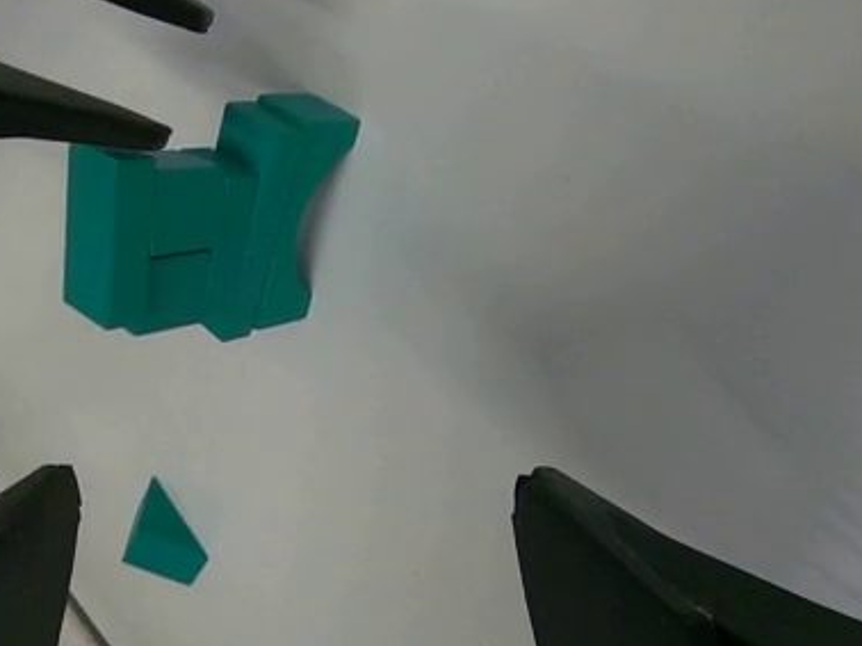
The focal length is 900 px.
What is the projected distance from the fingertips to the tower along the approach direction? 121 millimetres
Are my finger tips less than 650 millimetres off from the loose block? yes
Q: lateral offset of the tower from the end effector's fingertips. left 31 millimetres
